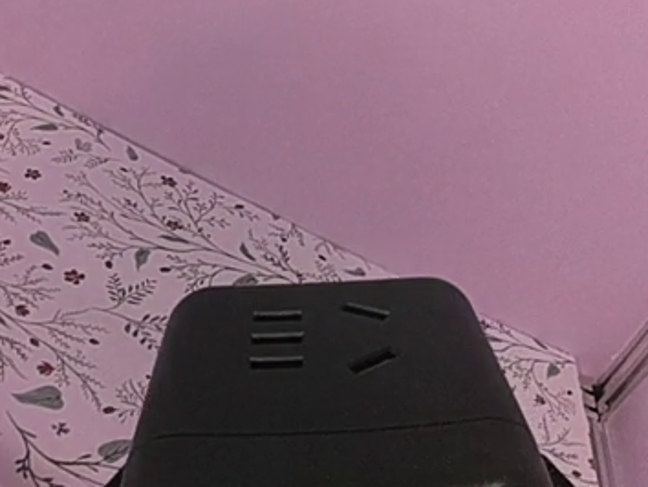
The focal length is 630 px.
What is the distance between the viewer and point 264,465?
2.89 inches

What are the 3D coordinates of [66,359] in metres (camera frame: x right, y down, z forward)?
(-0.179, 0.084, 0.408)

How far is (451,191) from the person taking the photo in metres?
0.619

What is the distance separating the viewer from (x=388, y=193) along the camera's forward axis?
25.03 inches

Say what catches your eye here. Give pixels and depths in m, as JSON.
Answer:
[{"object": "dark green cube-shaped socket block", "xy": [326, 398], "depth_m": 0.085}]

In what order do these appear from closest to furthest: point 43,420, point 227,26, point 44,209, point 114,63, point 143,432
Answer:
point 143,432
point 43,420
point 44,209
point 227,26
point 114,63

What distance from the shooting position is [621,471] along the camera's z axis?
58.4 centimetres

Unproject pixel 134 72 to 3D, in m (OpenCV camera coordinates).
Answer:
(-0.205, -0.181, 0.634)

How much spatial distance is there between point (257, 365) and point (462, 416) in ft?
0.102

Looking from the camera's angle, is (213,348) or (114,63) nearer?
(213,348)

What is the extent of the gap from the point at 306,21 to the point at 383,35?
0.075 metres

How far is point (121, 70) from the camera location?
63.6 cm

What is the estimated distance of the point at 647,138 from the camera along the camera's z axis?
1.794ft

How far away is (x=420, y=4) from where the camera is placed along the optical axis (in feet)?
1.764

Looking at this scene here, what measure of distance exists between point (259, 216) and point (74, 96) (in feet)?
0.849

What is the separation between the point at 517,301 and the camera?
66.4cm

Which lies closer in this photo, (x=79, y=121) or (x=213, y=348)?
(x=213, y=348)

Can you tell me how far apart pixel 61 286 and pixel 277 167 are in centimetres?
27.2
